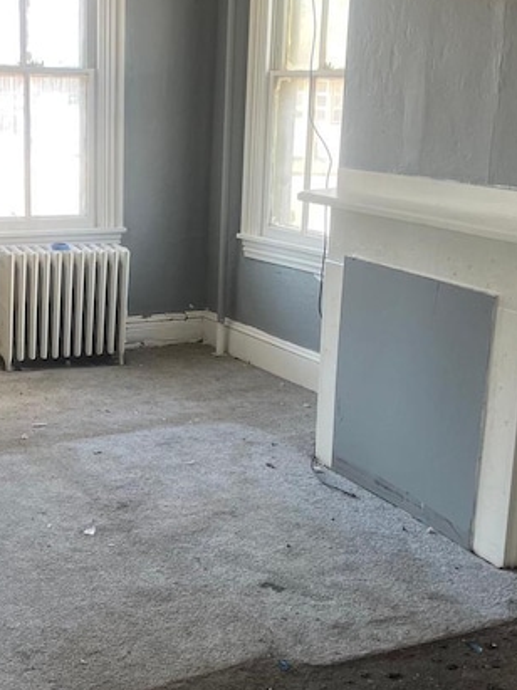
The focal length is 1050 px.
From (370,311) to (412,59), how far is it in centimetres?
88

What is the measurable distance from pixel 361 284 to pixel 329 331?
283mm

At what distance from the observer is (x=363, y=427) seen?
389 centimetres

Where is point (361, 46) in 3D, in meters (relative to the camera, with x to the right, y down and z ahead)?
(0.37, -1.08, 3.86)

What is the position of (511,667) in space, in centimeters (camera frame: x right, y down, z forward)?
(65, 84, 278)

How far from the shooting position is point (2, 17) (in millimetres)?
5195

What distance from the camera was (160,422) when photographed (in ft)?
15.2

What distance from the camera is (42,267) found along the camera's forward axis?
17.2 ft

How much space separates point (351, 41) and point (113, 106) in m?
1.98

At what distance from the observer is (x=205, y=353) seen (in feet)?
19.2

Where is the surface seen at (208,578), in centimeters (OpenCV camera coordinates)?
(-15, 70, 316)

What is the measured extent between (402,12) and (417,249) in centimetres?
83

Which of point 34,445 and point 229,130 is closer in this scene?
point 34,445

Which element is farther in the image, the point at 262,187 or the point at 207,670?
the point at 262,187

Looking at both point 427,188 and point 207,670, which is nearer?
point 207,670

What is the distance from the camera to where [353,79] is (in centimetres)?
391

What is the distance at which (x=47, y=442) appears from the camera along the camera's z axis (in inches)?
169

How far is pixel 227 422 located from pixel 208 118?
6.51 ft

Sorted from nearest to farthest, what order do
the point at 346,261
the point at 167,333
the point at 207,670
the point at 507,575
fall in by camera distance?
the point at 207,670 → the point at 507,575 → the point at 346,261 → the point at 167,333

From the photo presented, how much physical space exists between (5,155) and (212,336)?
1.54m

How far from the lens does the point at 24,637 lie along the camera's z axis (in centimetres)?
276

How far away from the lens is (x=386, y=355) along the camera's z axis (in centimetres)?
373

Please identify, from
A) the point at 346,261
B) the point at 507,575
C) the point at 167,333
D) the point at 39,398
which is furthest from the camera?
the point at 167,333
